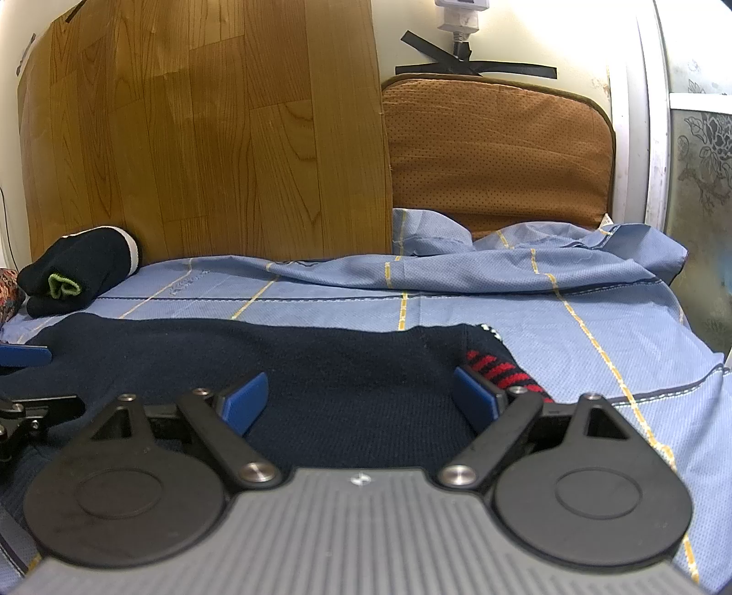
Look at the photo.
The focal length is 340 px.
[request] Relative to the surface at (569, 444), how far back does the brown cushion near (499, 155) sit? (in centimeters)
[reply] 30.7 cm
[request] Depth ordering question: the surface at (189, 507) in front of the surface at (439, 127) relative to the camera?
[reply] Yes
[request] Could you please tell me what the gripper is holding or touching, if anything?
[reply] The gripper's jaws are open and do not appear to be gripping anything, though they are right by a dark navy cloth.
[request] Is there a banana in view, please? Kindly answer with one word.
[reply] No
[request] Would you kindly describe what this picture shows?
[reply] A gripper with blue-padded fingers faces a dark navy knit cloth with red stripes on a light blue sheet, with a black folded cloth to the left and a wooden panel and a brown padded panel behind.
